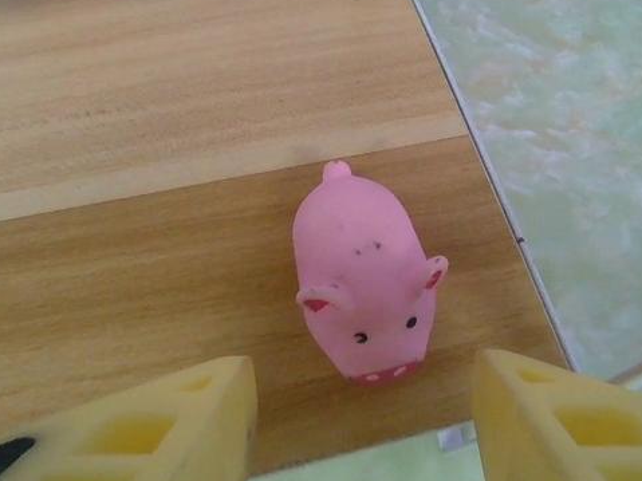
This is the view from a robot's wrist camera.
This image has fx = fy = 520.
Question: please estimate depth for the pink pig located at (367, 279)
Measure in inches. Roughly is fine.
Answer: 4

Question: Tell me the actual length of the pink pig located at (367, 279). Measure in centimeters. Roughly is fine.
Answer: 4

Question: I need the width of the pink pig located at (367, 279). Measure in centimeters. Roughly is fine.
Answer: 3

